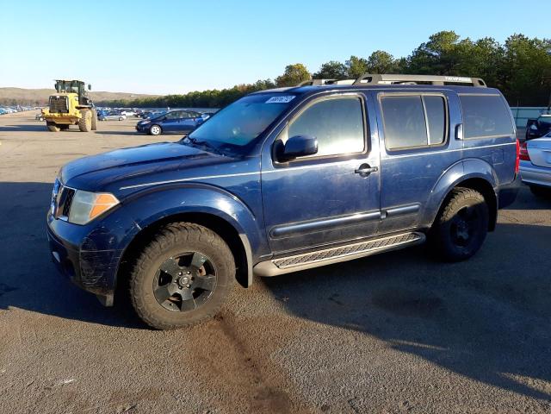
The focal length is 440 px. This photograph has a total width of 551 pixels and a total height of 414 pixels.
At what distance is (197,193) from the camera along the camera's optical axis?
10.8 ft

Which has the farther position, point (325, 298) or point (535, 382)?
point (325, 298)

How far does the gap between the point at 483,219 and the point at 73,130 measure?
30.6 m

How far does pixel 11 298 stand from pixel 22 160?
1093 cm

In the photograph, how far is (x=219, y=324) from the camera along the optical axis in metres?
3.56

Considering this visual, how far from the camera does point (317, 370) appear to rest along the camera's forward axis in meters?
2.95

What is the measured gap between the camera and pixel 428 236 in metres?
4.75

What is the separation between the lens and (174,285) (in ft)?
11.0

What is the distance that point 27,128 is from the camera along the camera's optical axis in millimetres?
33844

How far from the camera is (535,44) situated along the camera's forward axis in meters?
47.8

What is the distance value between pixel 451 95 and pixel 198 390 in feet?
12.6

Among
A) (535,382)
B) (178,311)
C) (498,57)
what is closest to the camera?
(535,382)

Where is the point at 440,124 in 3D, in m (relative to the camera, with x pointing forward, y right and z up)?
(4.55, 1.69, 0.84)

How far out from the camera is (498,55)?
4747 cm

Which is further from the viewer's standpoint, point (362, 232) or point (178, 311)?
point (362, 232)

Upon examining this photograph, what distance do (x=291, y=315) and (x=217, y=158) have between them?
1434 mm

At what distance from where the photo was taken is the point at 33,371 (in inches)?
115

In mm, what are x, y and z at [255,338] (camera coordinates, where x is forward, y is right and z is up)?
(3354, -153, -992)

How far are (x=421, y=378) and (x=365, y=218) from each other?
157 centimetres

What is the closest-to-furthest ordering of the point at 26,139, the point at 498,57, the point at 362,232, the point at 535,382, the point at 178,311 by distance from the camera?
1. the point at 535,382
2. the point at 178,311
3. the point at 362,232
4. the point at 26,139
5. the point at 498,57

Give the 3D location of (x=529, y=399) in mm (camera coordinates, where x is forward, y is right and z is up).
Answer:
(2646, 1512, -1148)

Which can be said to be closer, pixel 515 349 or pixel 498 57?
pixel 515 349

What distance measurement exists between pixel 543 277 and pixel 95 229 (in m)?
4.24
